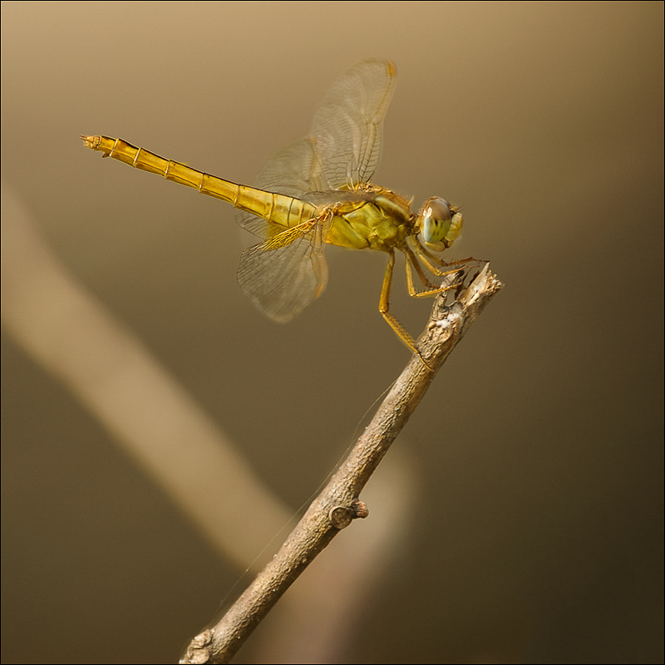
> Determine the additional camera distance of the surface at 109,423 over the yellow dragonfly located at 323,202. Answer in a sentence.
The camera's distance to the surface at 109,423 is greater than its distance to the yellow dragonfly located at 323,202 by 3.4 cm.
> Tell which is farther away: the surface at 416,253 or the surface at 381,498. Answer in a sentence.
Of the pair the surface at 416,253 and the surface at 381,498, the one farther out is the surface at 381,498.
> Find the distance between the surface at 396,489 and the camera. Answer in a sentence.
Measured from the camera, the surface at 396,489 is 11.7 cm away.
